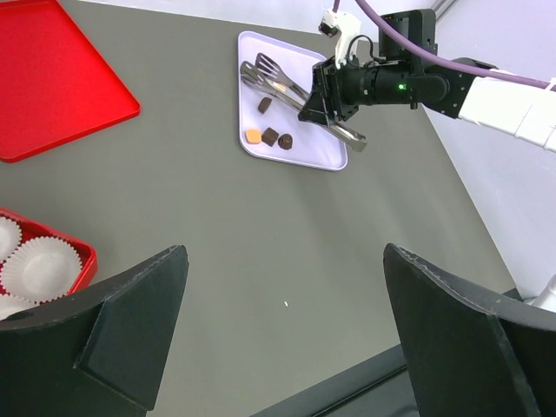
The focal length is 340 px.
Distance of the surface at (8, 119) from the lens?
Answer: 45.0 centimetres.
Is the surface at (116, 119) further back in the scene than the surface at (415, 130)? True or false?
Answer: False.
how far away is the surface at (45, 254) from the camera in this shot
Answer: 40.1 centimetres.
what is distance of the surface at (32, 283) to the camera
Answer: 38.5 centimetres.
